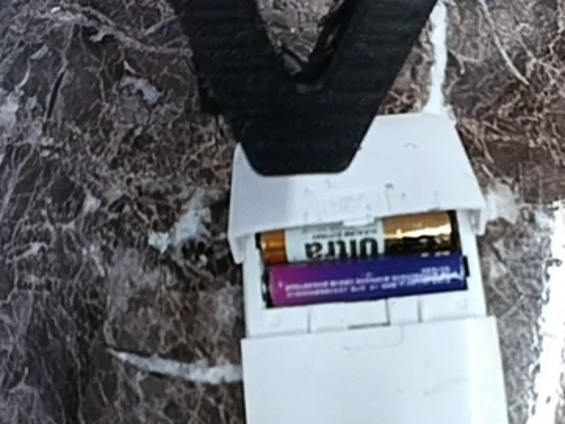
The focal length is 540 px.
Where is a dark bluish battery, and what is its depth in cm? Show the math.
Location: (434, 273)
Edge pixels: (265, 287), (464, 271)
Span in the image = √((464 − 265)² + (287 − 271)²) = 200 px
True span ≈ 4.3 cm
Distance from the camera = focal length × true span / span in the image = 540 × 4.3 / 200 = 11.6 cm
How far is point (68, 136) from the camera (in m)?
0.141
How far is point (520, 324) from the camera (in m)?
0.126
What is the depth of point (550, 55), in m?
0.145
